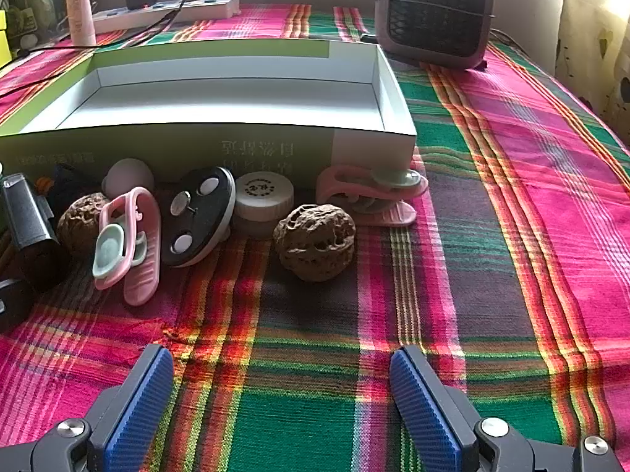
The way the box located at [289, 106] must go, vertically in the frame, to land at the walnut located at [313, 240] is down.
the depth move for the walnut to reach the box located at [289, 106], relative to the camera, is farther
